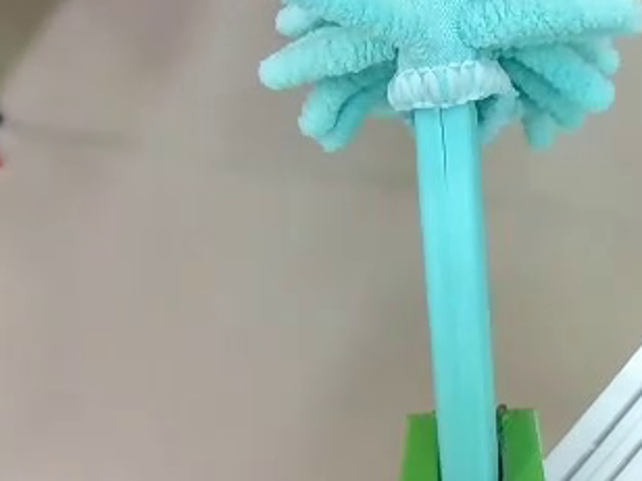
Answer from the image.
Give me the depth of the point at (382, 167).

about 429 millimetres

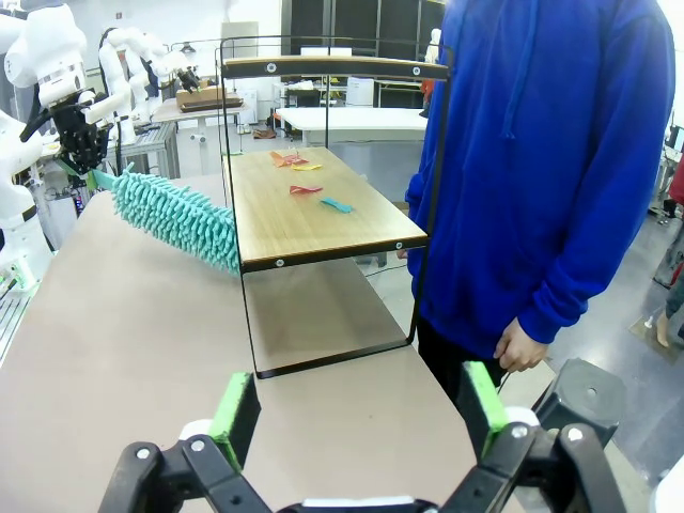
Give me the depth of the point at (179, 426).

about 368 millimetres

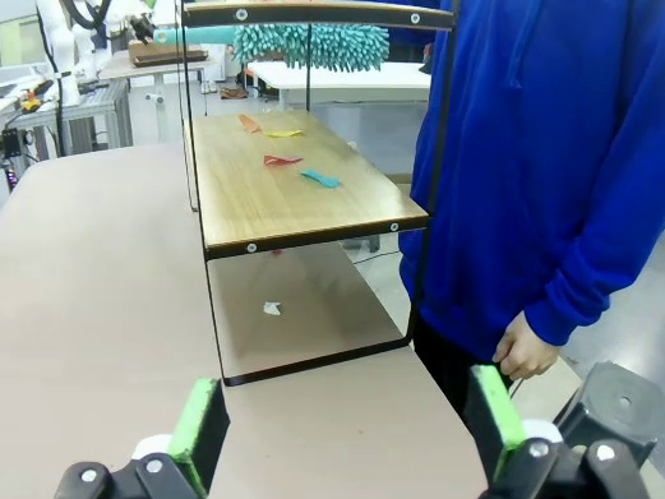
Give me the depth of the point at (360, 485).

about 349 millimetres

